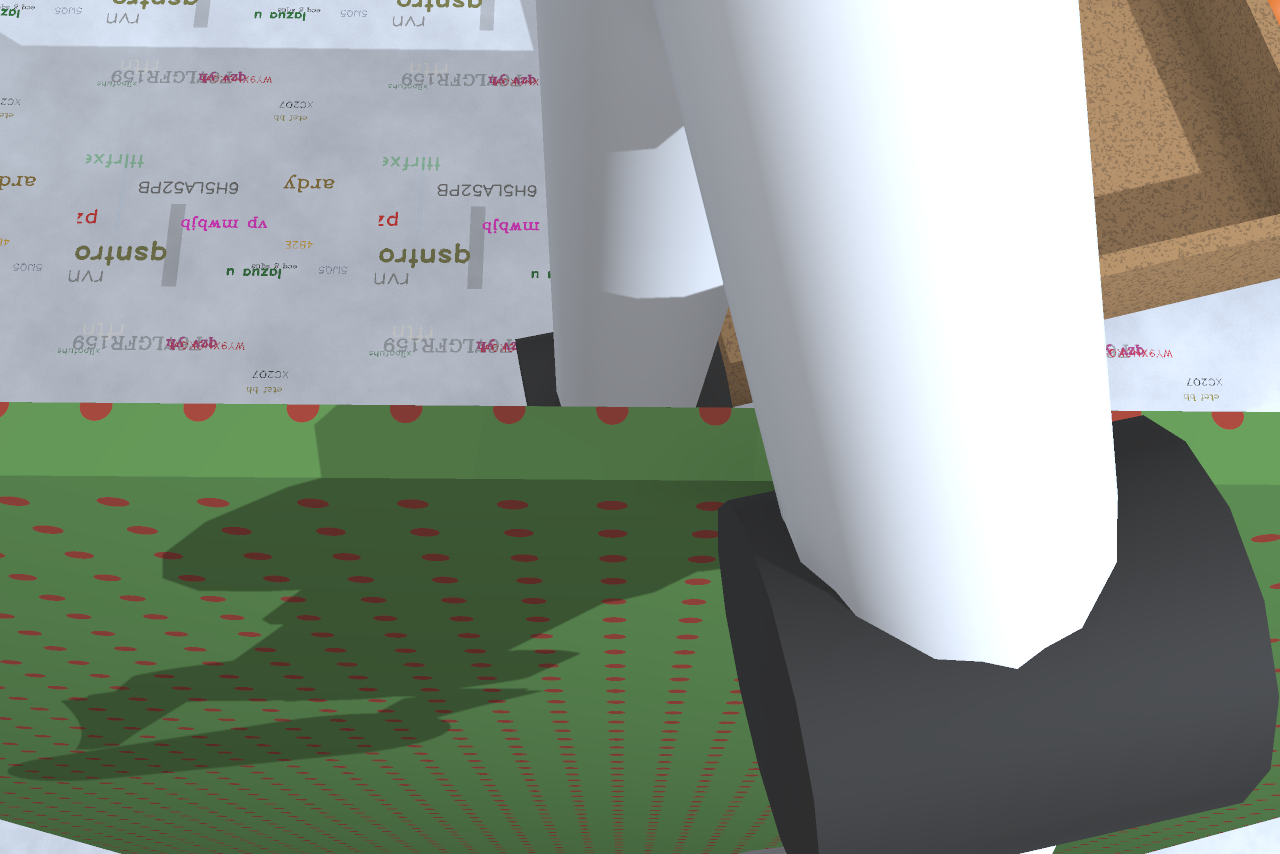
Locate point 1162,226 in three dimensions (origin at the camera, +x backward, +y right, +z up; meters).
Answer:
(-1.000, 0.341, 0.131)

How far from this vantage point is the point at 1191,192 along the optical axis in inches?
39.74

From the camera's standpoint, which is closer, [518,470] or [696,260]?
[518,470]

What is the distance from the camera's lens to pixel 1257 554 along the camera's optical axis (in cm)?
45.4

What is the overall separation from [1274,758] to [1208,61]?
1.561ft

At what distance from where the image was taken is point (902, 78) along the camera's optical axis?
0.749 ft

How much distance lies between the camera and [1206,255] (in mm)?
918

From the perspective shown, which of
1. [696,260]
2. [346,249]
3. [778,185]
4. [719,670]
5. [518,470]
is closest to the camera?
[778,185]

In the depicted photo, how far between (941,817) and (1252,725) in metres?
0.066

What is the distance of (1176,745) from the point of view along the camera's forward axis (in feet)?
1.016

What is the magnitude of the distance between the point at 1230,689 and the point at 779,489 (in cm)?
9.9

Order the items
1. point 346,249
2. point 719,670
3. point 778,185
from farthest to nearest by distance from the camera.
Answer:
point 346,249 > point 719,670 > point 778,185

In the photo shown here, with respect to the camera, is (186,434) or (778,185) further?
(186,434)

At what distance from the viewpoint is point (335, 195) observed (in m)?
1.005

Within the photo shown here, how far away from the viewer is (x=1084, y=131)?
259 mm

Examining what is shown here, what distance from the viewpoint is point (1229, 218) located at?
1.003m

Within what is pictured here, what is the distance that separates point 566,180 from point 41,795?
76.8 centimetres

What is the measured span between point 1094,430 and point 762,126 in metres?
0.093

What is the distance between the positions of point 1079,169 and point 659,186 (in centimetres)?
15.9

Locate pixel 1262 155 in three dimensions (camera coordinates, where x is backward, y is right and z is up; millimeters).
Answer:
(-1000, 407, 177)

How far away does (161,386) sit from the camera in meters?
0.957

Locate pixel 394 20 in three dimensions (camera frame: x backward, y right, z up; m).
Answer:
(-1.053, -0.169, 0.280)
